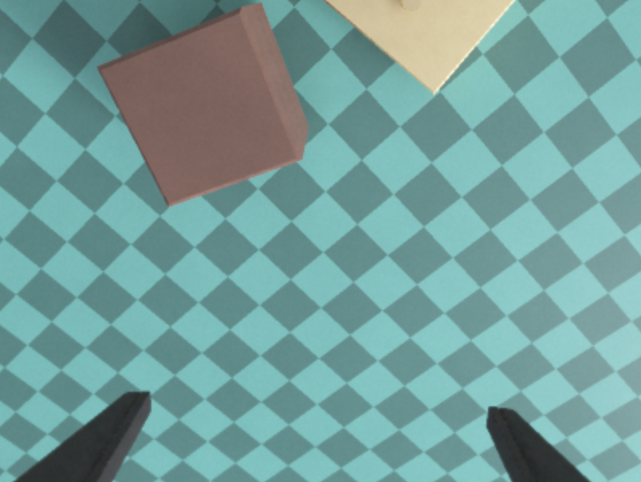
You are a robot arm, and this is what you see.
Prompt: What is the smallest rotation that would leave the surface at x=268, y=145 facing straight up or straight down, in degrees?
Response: 0

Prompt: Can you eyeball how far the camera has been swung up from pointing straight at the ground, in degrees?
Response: 25

